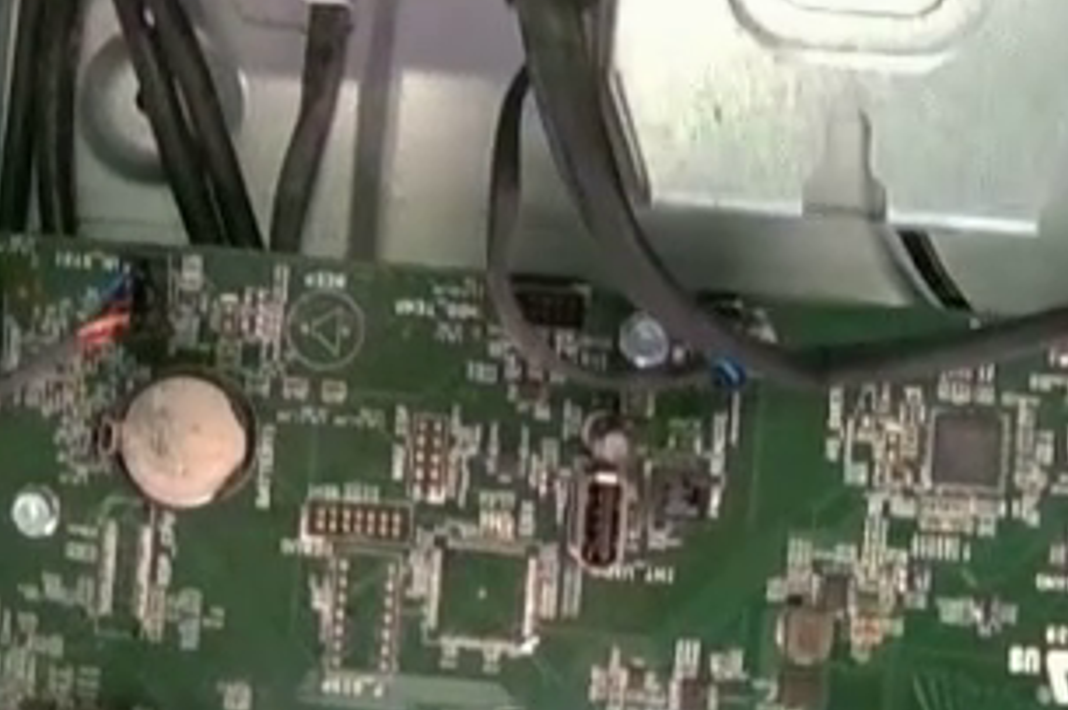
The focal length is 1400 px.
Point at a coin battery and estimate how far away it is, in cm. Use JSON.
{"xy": [183, 445], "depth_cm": 21.6}
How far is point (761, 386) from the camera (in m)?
0.22
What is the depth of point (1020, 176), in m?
0.14
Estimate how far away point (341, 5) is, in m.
0.23
